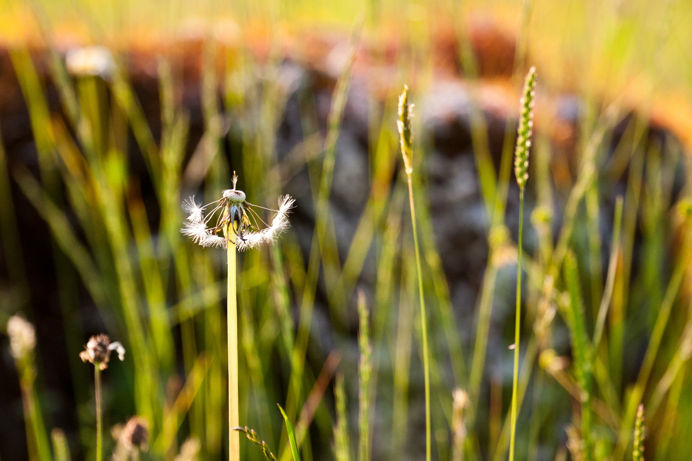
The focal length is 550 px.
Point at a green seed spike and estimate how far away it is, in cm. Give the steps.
Location: (525, 130)
Endpoints: (520, 187), (532, 67)
Size in the image = √((532 − 520)² + (187 − 67)²) = 121 px
Actual size ≈ 3.9 cm
Depth = focal length × actual size ÷ size in the image = 550 × 3.9 ÷ 121 = 17.7 cm
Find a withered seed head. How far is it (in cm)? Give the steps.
Location: (101, 351)
Endpoints: (80, 354), (124, 348)
Size in the image = √((124 − 80)² + (354 − 348)²) = 44 px
Actual size ≈ 1.5 cm
Depth = focal length × actual size ÷ size in the image = 550 × 1.5 ÷ 44 = 18.8 cm
